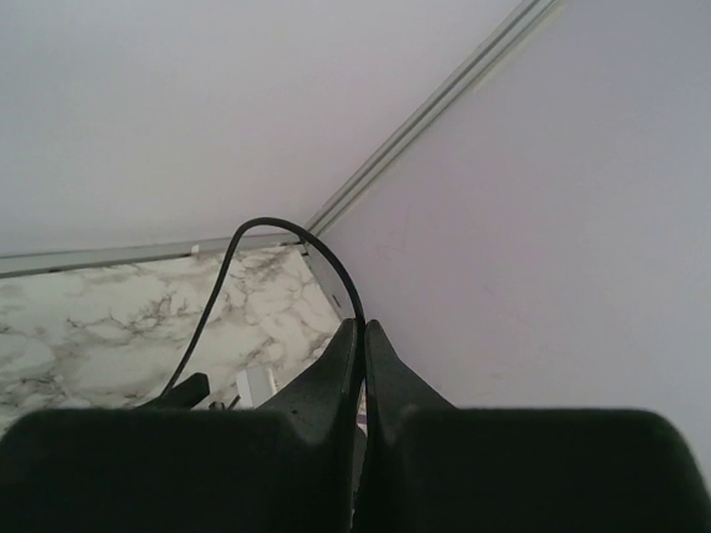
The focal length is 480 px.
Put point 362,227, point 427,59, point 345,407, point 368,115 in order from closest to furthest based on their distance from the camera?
1. point 345,407
2. point 427,59
3. point 368,115
4. point 362,227

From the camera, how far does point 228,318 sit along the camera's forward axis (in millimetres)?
776

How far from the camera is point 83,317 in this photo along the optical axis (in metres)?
0.626

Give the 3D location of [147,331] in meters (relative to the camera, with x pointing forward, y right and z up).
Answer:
(0.673, -0.288, -0.090)

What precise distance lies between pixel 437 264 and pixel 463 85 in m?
0.319

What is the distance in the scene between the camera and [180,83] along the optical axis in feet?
1.740

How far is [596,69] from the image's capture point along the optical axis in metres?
0.709

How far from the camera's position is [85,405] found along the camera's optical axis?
568 millimetres

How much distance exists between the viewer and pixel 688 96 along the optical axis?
646 mm

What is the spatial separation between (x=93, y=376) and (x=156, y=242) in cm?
26.0

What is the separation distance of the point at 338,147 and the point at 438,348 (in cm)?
41.9

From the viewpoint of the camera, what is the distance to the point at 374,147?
0.912 metres

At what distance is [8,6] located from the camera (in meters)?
0.376

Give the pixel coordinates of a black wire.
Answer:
(282,223)

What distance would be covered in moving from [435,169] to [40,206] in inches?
24.17

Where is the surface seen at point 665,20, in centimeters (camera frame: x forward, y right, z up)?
(65.1, 43.0, 34.1)

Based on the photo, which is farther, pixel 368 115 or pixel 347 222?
pixel 347 222
